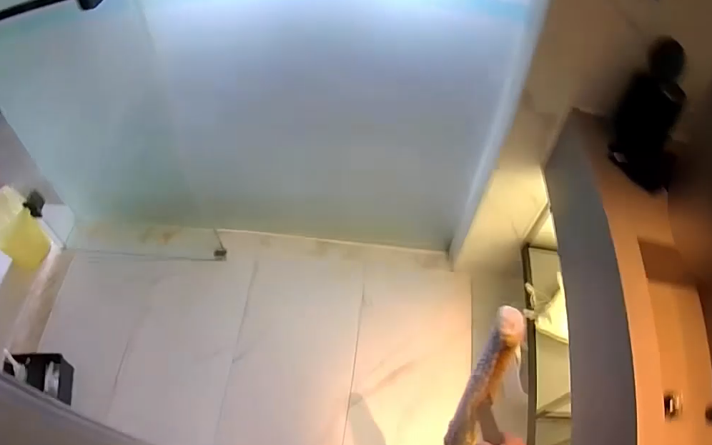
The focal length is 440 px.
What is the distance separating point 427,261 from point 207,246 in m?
0.81

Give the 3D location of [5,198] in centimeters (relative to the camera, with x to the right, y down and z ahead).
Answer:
(-129.3, -13.1, 126.0)

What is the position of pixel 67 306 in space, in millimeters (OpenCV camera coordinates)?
(-1078, 296, 1370)

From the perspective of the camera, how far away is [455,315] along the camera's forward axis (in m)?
1.47

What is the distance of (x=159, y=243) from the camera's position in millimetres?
1551

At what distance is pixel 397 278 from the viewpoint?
5.015 feet

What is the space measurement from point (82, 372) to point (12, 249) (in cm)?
60.6

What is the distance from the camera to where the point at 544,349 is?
1.11 metres

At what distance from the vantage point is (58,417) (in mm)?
364

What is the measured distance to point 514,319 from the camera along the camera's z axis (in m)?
0.56

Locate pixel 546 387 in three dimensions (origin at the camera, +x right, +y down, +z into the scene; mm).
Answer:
(526, 418, 1040)

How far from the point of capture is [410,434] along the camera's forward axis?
121.6cm

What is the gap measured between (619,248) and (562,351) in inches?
18.51

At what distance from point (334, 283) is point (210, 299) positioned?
1.461 ft

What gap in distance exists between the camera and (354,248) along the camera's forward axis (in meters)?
1.61

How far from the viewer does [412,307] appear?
1488mm
